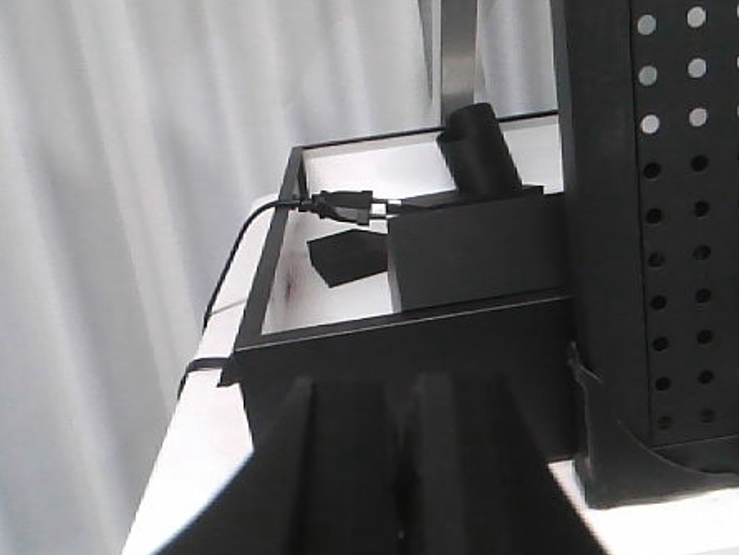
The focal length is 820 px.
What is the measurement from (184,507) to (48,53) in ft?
2.515

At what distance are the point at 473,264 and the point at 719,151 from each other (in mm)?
103

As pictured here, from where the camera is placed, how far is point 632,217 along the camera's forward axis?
0.912 ft

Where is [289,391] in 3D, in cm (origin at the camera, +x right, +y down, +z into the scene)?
(-3.2, 4.6, 33.3)

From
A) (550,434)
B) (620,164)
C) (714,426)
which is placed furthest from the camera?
(550,434)

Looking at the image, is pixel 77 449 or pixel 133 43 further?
pixel 77 449

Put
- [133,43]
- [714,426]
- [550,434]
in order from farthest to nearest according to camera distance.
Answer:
[133,43], [550,434], [714,426]

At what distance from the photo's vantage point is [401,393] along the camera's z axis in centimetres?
33.0

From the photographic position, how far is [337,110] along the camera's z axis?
996mm

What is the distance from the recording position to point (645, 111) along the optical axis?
266 millimetres

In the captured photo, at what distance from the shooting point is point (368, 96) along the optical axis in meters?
0.989

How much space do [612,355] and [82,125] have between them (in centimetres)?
86.9

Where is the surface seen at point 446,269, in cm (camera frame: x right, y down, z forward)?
(3.1, -0.3, 33.1)

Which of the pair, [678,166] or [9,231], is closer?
[678,166]

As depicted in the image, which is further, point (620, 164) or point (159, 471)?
point (159, 471)

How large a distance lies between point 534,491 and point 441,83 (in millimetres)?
710

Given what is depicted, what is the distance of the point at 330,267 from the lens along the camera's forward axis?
1.768 ft

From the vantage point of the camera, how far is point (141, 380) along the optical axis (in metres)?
1.126

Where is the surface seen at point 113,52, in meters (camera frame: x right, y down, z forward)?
(-0.298, -0.263, 0.954)

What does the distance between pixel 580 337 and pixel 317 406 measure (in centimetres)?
21.8

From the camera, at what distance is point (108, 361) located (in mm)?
1085

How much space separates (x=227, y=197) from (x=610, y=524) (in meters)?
0.823

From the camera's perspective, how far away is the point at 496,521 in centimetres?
7.9
